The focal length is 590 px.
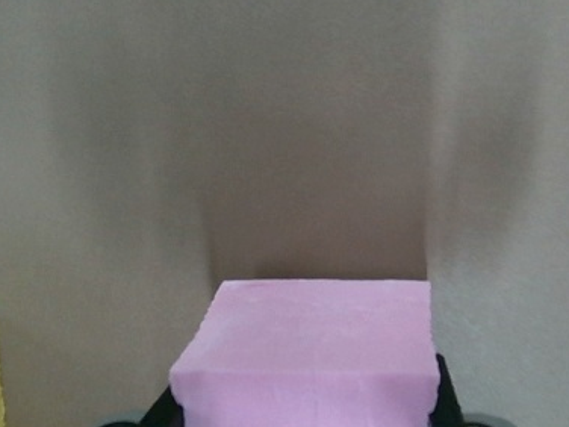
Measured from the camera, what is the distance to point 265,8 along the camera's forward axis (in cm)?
16.7

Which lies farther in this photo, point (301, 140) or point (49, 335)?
point (49, 335)

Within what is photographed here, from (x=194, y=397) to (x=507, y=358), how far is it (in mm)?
103

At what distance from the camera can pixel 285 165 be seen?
0.178m

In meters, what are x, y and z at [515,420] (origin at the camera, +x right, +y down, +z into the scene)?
(0.076, 0.068, 0.188)

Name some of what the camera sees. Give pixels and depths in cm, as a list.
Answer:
- pink block (310, 365): 13.0 cm

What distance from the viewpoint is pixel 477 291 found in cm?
17.8

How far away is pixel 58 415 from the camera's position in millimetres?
215

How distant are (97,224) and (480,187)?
0.120 meters

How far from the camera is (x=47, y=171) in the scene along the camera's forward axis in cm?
19.2

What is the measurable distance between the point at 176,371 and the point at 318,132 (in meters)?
0.079

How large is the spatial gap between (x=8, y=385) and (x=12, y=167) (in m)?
0.077

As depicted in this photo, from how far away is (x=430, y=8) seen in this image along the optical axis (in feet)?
0.522

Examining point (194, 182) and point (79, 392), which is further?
point (79, 392)

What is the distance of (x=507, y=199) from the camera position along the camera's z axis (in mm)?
169

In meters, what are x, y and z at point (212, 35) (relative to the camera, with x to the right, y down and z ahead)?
(-0.021, -0.052, 0.172)

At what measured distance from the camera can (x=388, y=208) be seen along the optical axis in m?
0.176

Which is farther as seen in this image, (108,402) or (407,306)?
(108,402)
